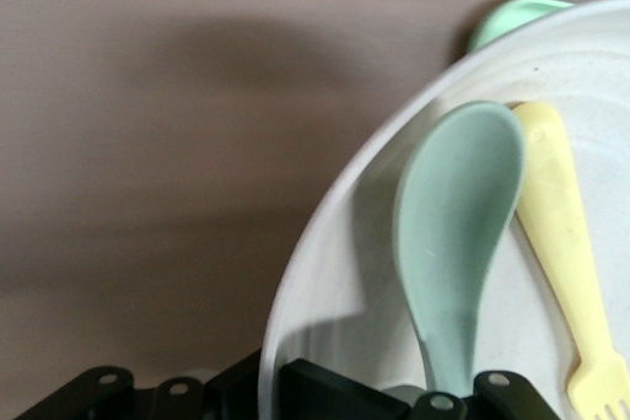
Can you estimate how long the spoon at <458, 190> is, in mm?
68 mm
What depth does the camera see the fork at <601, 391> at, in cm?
18.0 cm
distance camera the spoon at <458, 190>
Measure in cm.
13.1 cm
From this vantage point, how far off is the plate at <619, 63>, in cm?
13.7 cm
